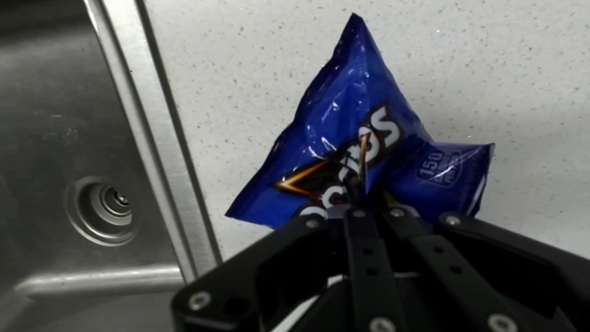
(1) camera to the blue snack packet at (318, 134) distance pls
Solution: about 6.0 in
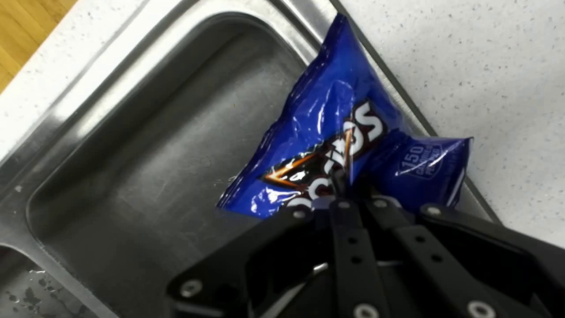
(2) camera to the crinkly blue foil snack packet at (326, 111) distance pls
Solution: about 5.9 in
